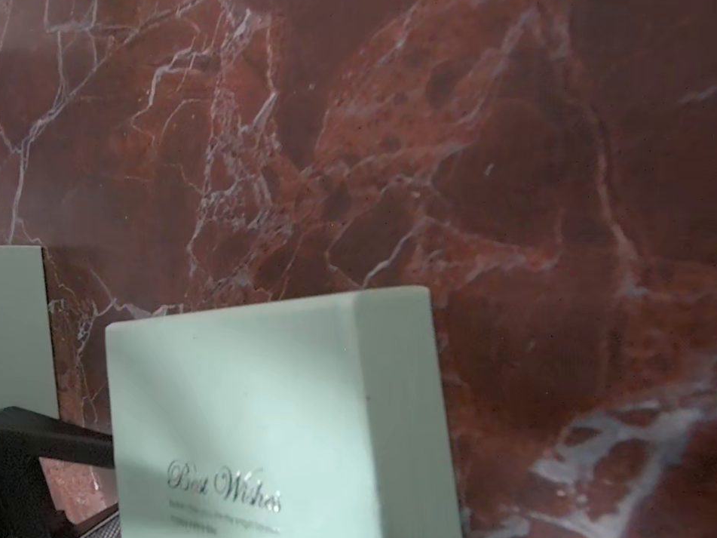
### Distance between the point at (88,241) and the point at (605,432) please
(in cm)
19.5

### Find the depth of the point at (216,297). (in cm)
17.1

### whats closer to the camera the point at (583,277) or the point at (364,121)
point at (583,277)

